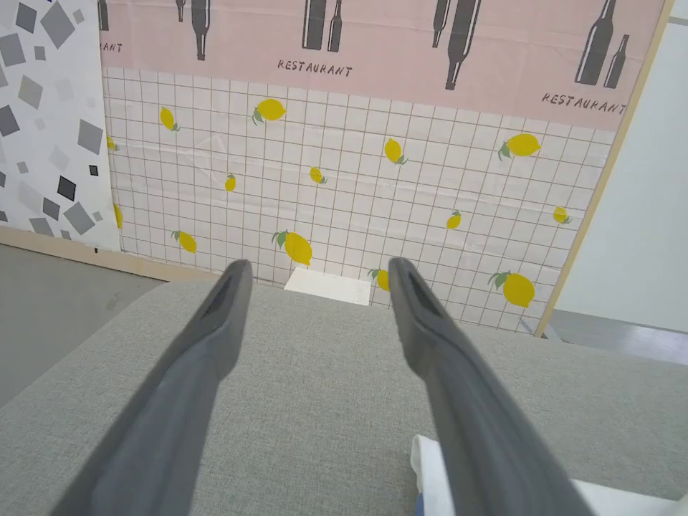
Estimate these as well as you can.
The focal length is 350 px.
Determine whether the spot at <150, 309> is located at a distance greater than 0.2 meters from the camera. yes
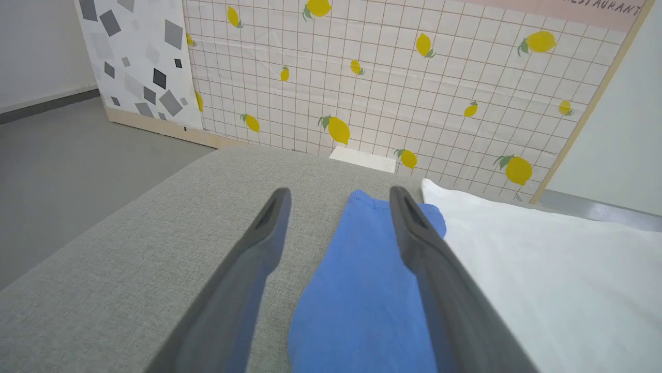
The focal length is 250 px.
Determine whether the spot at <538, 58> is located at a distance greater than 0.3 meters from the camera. yes
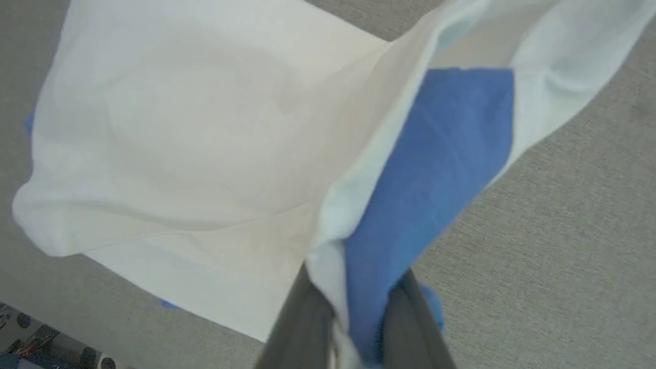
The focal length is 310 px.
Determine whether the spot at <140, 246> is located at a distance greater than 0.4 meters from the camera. no
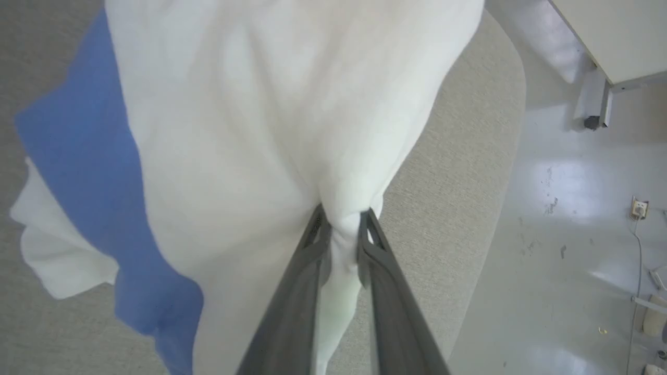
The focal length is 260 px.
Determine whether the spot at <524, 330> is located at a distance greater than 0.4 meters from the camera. yes
